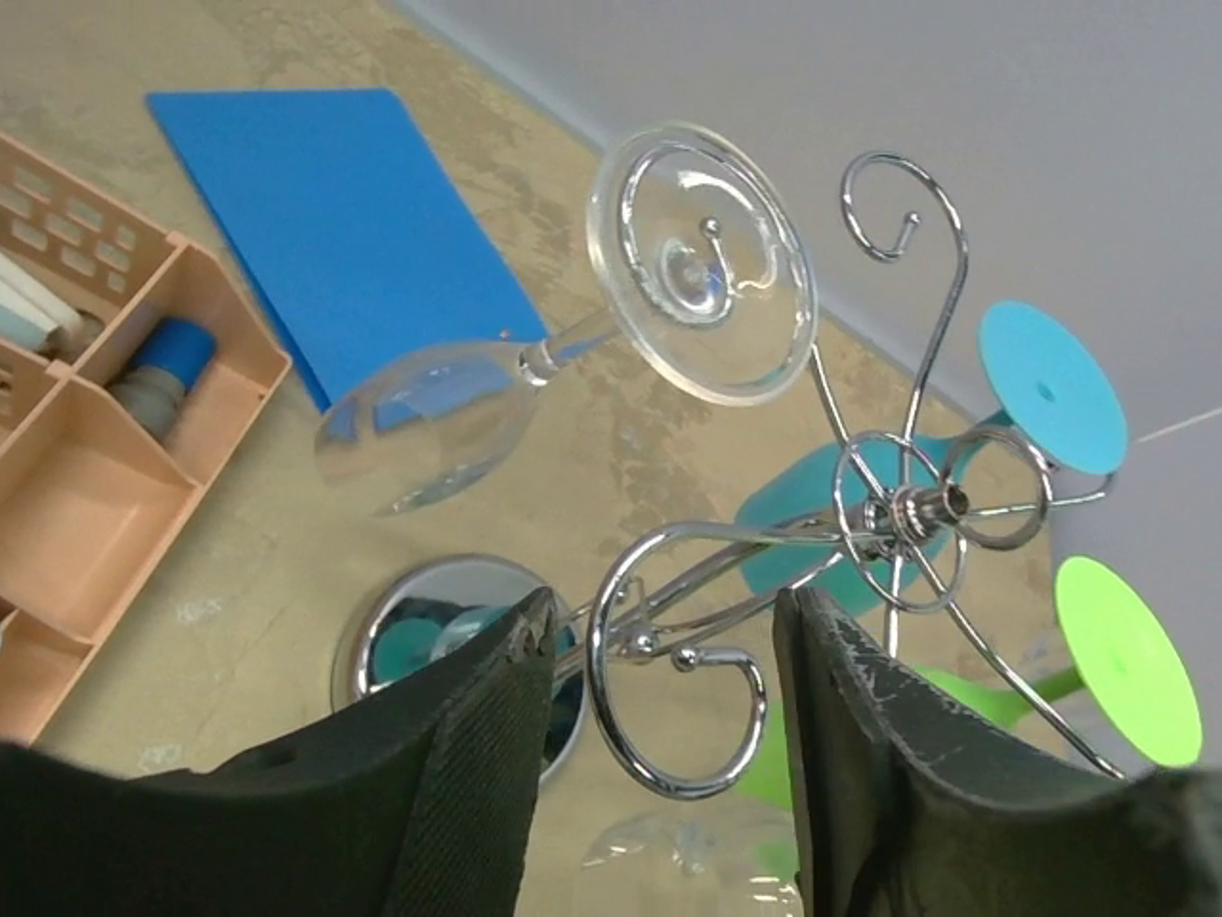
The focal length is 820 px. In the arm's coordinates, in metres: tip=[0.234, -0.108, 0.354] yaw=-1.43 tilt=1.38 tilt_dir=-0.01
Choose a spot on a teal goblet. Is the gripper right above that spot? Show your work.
Teal goblet: pixel (1053, 383)
Going straight down, the gripper lands at: (251, 789)
Offset right in the picture ≈ 0.175 m
Offset up in the picture ≈ 0.127 m
Picture right, in the arm's axes = (cos(yaw), sin(yaw)) = (cos(-1.43), sin(-1.43)) = (0.140, -0.990)
Picture up, in the arm's axes = (-sin(yaw), cos(yaw)) = (0.990, 0.140)
Move = offset right × picture right + offset up × picture up = 0.175 × (0.140, -0.990) + 0.127 × (0.990, 0.140) = (0.150, -0.155) m
Goal = tip + move = (0.234, -0.108) + (0.150, -0.155) = (0.384, -0.263) m
Distance to move = √(0.150² + (-0.155)²) = 0.216 m
Lined up (within 0.02 m)? 0.216 ≥ 0.02, so no
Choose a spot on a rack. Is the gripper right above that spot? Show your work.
Rack: pixel (902, 512)
Going straight down, the gripper lands at: (251, 789)
Offset right in the picture ≈ 0.092 m
Offset up in the picture ≈ 0.053 m
Picture right, in the arm's axes = (cos(yaw), sin(yaw)) = (cos(-1.43), sin(-1.43)) = (0.140, -0.990)
Picture up, in the arm's axes = (-sin(yaw), cos(yaw)) = (0.990, 0.140)
Move = offset right × picture right + offset up × picture up = 0.092 × (0.140, -0.990) + 0.053 × (0.990, 0.140) = (0.065, -0.084) m
Goal = tip + move = (0.234, -0.108) + (0.065, -0.084) = (0.299, -0.192) m
Distance to move = √(0.065² + (-0.084)²) = 0.106 m
Lined up (within 0.02 m)? 0.106 ≥ 0.02, so no
